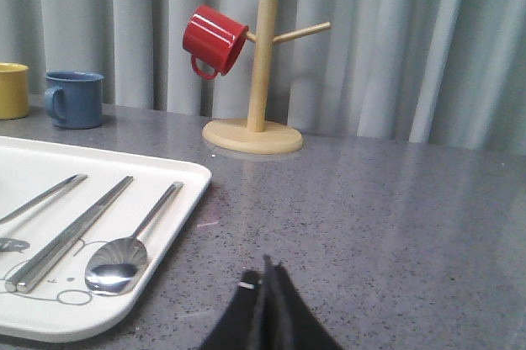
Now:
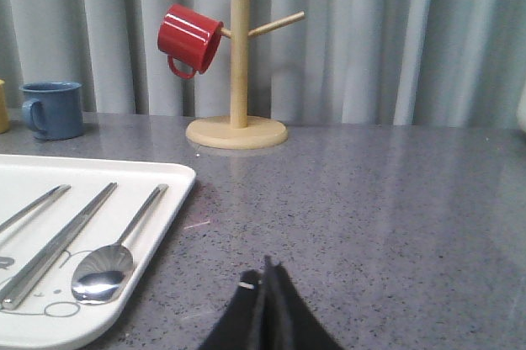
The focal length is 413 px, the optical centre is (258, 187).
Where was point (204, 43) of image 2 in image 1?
[229, 45]
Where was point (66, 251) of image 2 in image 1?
[81, 240]
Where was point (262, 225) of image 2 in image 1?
[274, 231]
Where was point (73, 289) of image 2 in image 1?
[87, 278]
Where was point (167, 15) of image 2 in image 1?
[195, 15]
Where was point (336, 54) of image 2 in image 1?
[357, 67]
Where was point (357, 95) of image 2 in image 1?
[375, 109]
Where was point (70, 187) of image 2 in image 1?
[87, 176]
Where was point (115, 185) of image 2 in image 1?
[131, 179]
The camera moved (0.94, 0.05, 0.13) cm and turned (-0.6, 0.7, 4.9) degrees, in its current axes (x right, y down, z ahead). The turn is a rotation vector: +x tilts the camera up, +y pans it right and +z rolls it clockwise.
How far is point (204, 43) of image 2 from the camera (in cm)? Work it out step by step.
In image 1: (229, 45)
Lens distortion: small
With the camera's turn undone = (229, 45) rotated by (0.6, -0.7, -4.9) degrees = (212, 43)
Parallax in x = 212 − 204 = 8 px, too small to triangulate
Depth ≈ 53.5 cm
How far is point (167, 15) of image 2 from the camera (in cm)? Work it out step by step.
In image 1: (195, 15)
Lens distortion: small
With the camera's turn undone = (195, 15) rotated by (0.6, -0.7, -4.9) degrees = (175, 16)
Parallax in x = 175 − 167 = 8 px, too small to triangulate
Depth ≈ 53.7 cm
